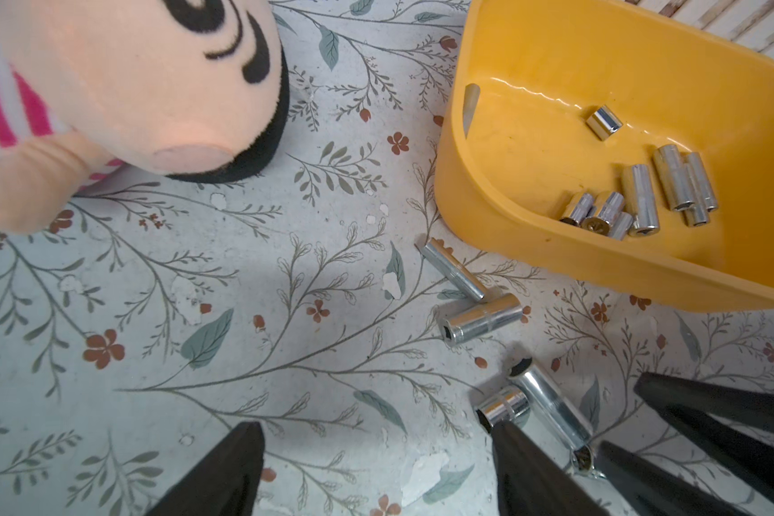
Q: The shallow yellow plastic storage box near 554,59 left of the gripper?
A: no
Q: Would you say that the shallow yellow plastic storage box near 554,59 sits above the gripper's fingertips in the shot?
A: yes
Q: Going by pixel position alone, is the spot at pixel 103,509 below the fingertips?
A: yes
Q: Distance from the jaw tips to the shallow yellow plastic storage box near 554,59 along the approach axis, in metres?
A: approximately 0.20 m
